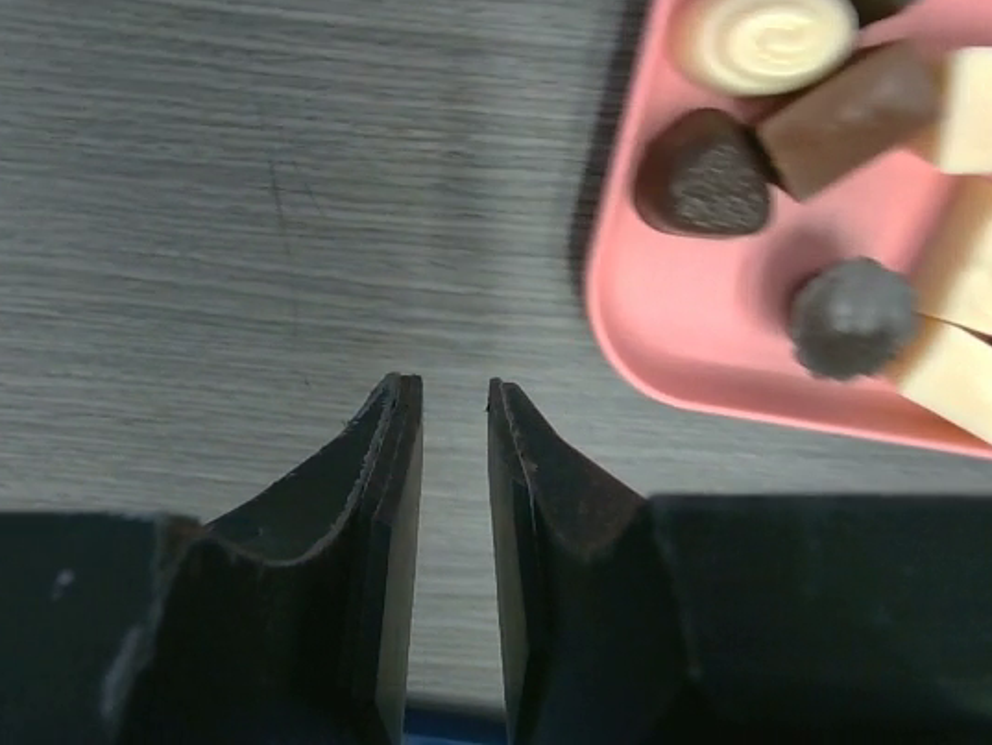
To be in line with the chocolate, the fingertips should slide 6 cm to the right.
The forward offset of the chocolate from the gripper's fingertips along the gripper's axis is 4 cm.
